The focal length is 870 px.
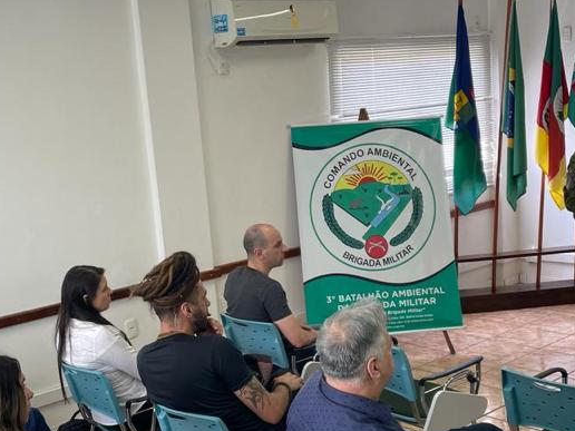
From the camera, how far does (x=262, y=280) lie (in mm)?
4466

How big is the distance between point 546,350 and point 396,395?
7.84 feet

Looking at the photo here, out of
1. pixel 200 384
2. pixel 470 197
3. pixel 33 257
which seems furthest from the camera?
pixel 470 197

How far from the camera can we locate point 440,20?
7.52 meters

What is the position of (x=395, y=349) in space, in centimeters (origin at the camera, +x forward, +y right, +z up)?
(353, 44, -55)

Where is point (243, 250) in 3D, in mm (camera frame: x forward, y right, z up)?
(6058, -309, -244)

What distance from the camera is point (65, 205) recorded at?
16.5 ft

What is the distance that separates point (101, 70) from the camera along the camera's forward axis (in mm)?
5188

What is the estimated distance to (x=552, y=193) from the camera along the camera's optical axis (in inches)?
281

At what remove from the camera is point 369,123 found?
6.22 meters

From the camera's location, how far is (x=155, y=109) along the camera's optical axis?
5.39 metres

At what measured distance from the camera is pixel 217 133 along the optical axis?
5.87 metres

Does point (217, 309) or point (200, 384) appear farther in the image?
point (217, 309)

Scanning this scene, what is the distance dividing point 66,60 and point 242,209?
164cm

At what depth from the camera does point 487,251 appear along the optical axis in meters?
7.97

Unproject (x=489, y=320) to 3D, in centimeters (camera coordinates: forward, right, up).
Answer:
(688, 160, -83)

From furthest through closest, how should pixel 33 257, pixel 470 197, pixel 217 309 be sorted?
pixel 470 197 → pixel 217 309 → pixel 33 257

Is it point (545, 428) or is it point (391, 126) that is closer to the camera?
point (545, 428)

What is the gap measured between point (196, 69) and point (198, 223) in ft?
3.29

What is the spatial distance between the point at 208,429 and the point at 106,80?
280 centimetres

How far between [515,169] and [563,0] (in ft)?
4.95

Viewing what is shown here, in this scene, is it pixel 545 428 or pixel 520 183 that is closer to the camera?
pixel 545 428

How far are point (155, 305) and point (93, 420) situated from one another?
0.83 metres
